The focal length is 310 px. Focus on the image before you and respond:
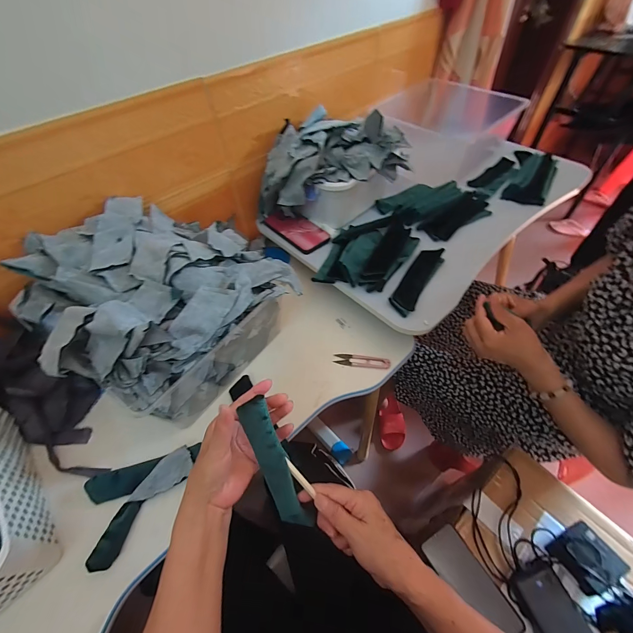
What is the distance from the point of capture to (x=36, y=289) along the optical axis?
1.478 feet

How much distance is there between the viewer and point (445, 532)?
56.8 centimetres

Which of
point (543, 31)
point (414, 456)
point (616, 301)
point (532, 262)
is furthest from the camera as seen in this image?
point (532, 262)

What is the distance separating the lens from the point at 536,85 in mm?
1708

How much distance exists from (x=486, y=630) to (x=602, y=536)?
0.441 meters

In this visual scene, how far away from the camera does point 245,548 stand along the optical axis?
0.570 m

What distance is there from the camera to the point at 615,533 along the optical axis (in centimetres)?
55.9

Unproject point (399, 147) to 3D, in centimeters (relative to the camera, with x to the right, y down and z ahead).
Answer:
(19.3, -39.4, 71.8)

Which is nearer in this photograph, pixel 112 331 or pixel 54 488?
pixel 112 331

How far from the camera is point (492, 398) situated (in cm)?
66.5

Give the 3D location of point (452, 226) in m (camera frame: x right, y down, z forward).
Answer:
(0.311, -0.206, 0.703)

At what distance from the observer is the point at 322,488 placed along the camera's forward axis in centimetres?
36.3

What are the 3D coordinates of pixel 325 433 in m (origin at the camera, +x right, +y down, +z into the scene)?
(0.032, 0.410, 1.080)

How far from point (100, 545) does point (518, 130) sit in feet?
8.445

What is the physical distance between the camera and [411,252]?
62.8 cm

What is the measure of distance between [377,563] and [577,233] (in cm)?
237.5

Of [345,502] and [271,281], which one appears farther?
[271,281]

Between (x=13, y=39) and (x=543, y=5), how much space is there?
7.263 ft

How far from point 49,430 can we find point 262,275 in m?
0.436

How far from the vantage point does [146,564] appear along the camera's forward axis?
41.8cm

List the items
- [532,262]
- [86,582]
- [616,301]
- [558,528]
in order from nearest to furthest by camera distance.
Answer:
[86,582]
[616,301]
[558,528]
[532,262]

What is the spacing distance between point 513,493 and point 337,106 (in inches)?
38.10

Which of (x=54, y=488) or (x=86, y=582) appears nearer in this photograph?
(x=86, y=582)
